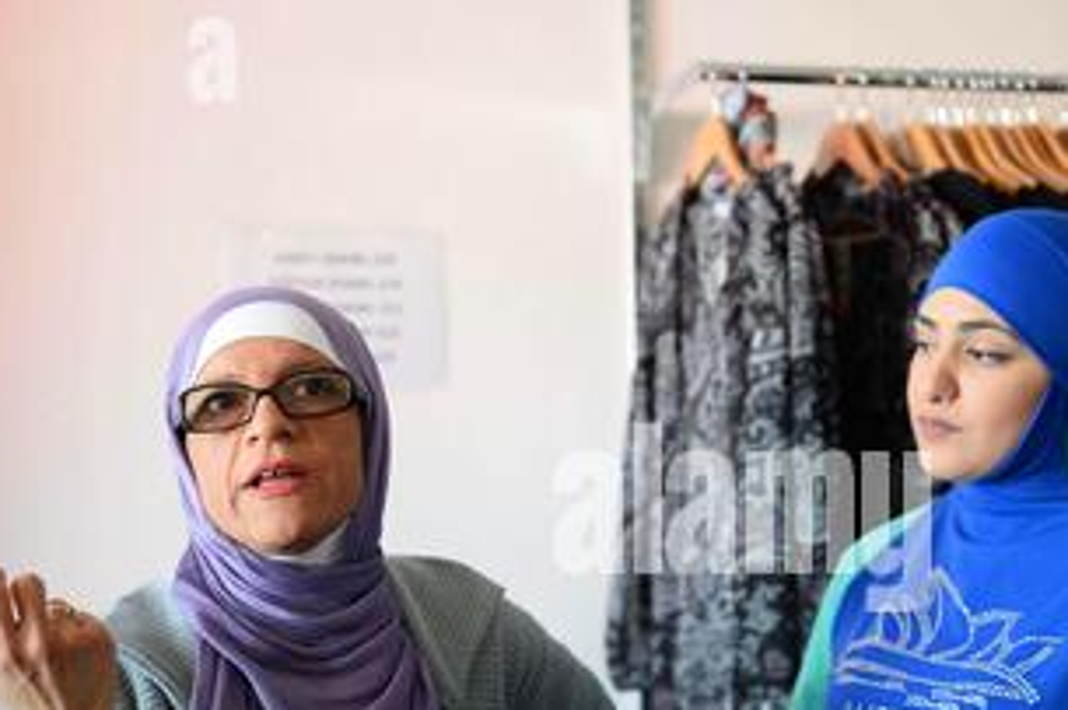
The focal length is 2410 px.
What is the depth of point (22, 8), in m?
2.960
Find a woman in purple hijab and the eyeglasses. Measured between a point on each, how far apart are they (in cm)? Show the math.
Woman in purple hijab: pixel (281, 680), depth ≈ 198.0 cm
Eyeglasses: pixel (281, 393), depth ≈ 195.1 cm
Offset in the image plane ≈ 23.4 cm
Depth offset = 198.0 - 195.1 = 2.9 cm
Distance = sqrt(offset in the image plane^2 + depth offset^2) = sqrt(23.4^2 + 2.9^2) = 23.6 cm
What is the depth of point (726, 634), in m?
2.920
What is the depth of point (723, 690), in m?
2.935
